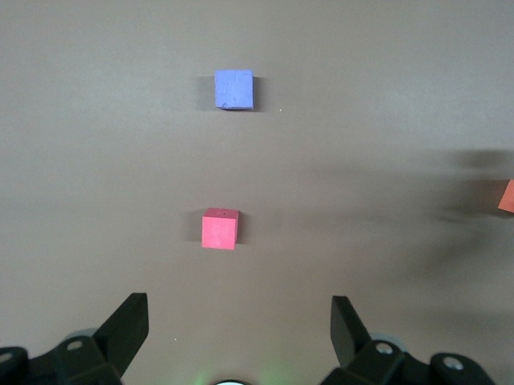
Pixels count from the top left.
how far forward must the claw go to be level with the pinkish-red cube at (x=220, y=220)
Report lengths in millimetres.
That'd be 396 mm.
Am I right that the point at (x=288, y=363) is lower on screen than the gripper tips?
Yes.
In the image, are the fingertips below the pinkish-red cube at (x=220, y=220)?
Yes.
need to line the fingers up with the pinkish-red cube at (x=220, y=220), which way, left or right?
My answer: left.
